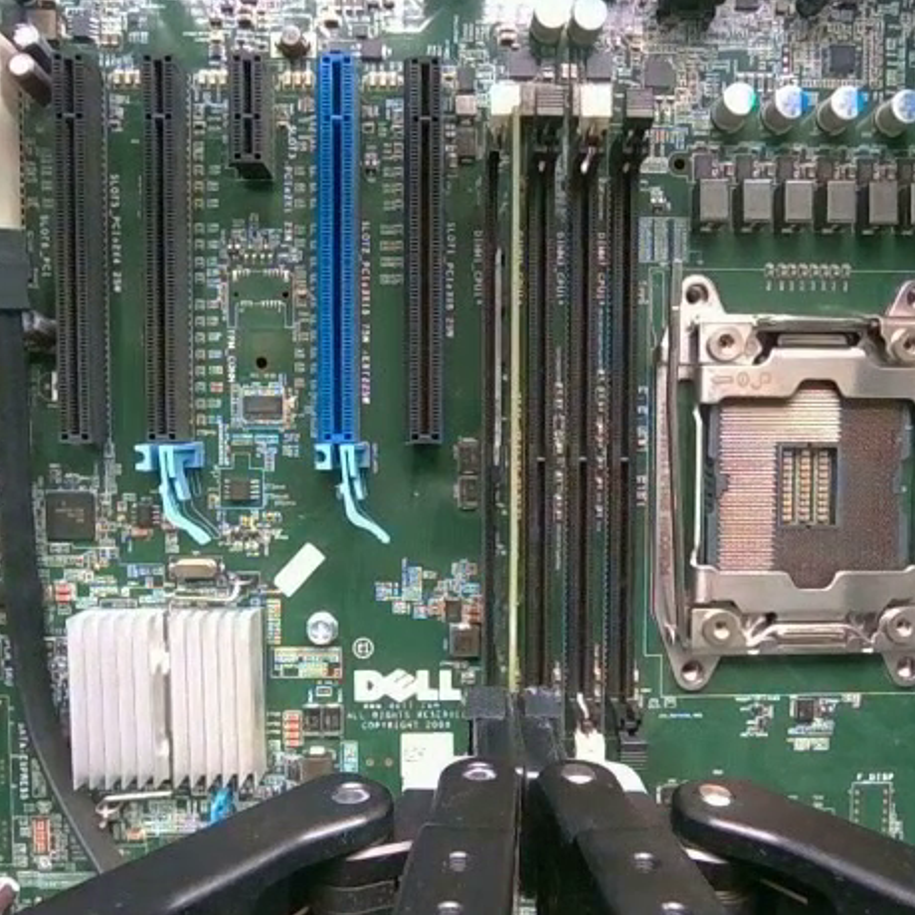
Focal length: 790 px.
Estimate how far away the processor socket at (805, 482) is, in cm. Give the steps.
True span ≈ 8.3 cm
Endpoints: (805, 317), (805, 653)
Span in pixels = 653 - 317 = 336 px
Distance from the camera = focal length · true span / span in pixels = 790 · 8.3 / 336 = 19.5 cm
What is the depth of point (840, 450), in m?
0.194
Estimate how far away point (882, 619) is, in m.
0.194
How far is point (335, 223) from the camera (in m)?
0.184
